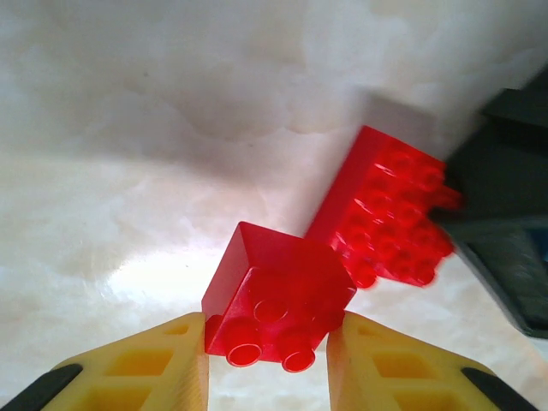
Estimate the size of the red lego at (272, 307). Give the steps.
Real size ≈ 3.6 cm
Endpoints: (245, 366), (306, 239)
Apparent size = √((306 - 245)² + (366 - 239)²) = 141 px
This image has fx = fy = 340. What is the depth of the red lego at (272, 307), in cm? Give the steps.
Distance from the camera = focal length · real size / apparent size = 340 · 3.6 / 141 = 8.7 cm
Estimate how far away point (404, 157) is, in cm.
12.3
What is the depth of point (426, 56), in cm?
13.1
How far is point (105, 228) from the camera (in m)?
0.12
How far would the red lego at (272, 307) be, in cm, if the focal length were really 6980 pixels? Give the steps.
Distance from the camera = focal length · real size / apparent size = 6980 · 3.6 / 141 = 178.2 cm
